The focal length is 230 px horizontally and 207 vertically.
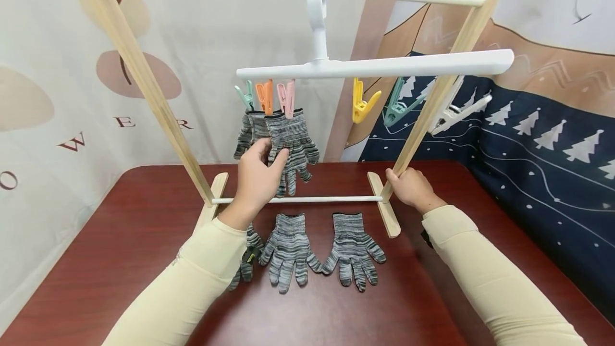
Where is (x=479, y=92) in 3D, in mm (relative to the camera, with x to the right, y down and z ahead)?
(403, -218, 558)

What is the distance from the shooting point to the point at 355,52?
18.04 inches

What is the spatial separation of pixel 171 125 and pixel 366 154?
1.664 feet

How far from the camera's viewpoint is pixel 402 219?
546 millimetres

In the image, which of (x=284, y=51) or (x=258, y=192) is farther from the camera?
(x=284, y=51)

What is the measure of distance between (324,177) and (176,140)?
1.261 ft

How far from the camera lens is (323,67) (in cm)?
27.6

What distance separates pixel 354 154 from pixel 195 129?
1.428 feet

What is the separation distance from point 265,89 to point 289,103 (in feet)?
0.200

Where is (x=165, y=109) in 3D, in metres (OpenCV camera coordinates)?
(-0.226, -0.104, 0.339)

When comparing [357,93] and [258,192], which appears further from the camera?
[258,192]

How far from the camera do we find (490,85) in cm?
54.2

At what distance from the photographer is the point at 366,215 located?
560 millimetres

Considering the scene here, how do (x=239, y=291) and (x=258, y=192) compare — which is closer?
(x=258, y=192)

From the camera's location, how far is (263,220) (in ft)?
1.716

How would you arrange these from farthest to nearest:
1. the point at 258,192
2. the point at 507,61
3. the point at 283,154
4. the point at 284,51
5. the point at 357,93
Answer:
the point at 284,51 > the point at 283,154 > the point at 258,192 > the point at 357,93 > the point at 507,61

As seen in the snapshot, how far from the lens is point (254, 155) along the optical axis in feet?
1.152

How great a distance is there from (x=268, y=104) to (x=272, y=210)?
29.4cm

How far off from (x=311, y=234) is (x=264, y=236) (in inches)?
4.07

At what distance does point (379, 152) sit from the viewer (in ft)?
2.261

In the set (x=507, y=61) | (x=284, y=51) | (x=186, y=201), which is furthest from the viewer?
(x=186, y=201)

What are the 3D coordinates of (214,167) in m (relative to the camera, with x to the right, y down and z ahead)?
(-0.319, -0.016, 0.711)

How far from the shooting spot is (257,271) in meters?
0.431
